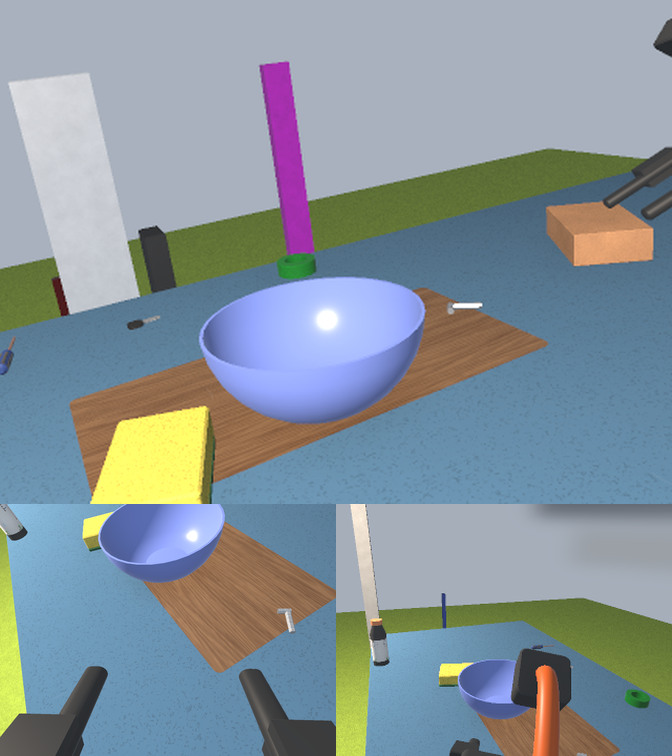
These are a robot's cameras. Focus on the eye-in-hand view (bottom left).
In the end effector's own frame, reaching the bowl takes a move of 25 millimetres to the left, 48 millimetres up and 342 millimetres forward.
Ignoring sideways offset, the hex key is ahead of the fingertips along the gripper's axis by 159 millimetres.
